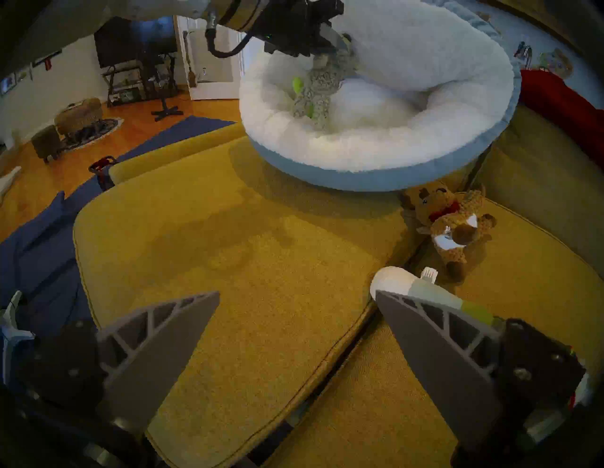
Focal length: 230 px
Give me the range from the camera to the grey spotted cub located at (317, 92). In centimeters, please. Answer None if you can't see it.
approximately 33.8 cm
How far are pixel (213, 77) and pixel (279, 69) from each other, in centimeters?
approximately 333.2 cm
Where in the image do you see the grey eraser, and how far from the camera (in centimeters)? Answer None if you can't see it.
None
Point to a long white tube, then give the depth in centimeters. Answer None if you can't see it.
(396, 281), 28.9 cm
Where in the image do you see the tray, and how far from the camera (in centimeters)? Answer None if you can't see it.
None
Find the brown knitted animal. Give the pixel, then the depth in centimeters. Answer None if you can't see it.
(451, 225), 29.4 cm
